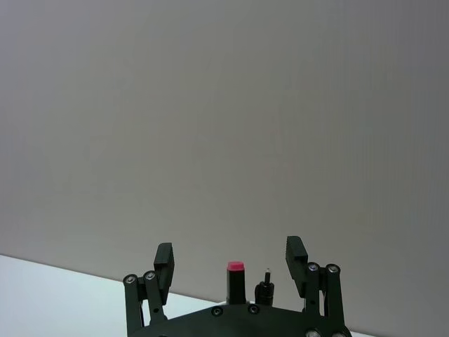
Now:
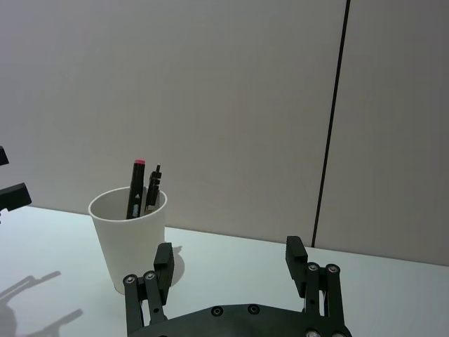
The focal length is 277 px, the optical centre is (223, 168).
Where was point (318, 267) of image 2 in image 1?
on the gripper
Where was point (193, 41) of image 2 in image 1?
[299, 54]
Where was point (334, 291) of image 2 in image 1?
on the gripper
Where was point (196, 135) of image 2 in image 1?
[312, 197]
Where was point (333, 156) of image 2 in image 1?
out of view
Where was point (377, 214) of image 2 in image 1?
out of view
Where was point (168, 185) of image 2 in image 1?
[271, 262]
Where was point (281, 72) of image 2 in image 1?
out of view
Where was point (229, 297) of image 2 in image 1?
out of view
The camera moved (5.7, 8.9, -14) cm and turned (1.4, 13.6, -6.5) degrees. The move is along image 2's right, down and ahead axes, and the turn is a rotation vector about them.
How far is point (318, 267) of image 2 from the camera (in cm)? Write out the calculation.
Same point in image 1: it moves with the camera, so can't triangulate
Estimated depth ~ 14.4 cm
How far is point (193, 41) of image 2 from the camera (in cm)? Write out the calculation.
Same point in image 1: (299, 54)
Lens distortion: small
With the camera's turn undone = (299, 54) rotated by (-1.4, -13.6, 6.5) degrees = (242, 71)
Shift in x = 242 - 193 = 49 px
Pixels from centre = 242 - 223 = 19 px
Depth = (focal length * move right - pixels from centre * move ahead) / shift = (277 * 5.7 - 19 * (-14)) / 49 = (1578.9 - (-266)) / 49 = 1844.9 / 49 = 37.7 cm
